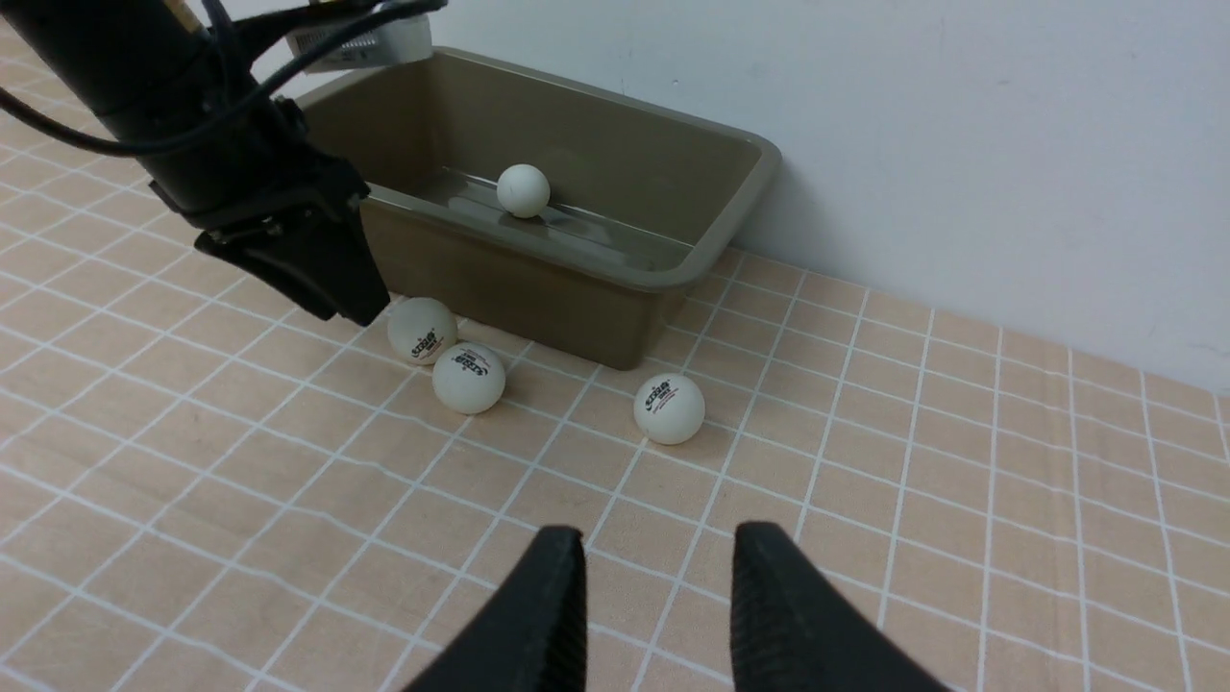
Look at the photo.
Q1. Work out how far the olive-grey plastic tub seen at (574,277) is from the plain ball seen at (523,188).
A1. 185 mm

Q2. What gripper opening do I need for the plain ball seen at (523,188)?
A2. 39 mm

